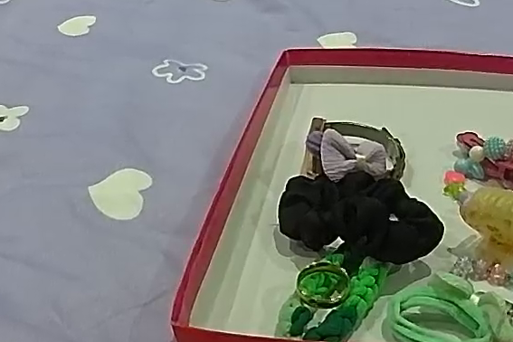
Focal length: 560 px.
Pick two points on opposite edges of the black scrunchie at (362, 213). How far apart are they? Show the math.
True size ~ 7.5 cm
Opposite edges: (280, 227), (434, 212)
Size in the image = sqrt((434 - 280)**2 + (227 - 212)**2) = 155 px
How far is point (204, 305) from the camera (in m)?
0.243
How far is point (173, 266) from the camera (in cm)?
26.8
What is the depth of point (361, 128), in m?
0.347
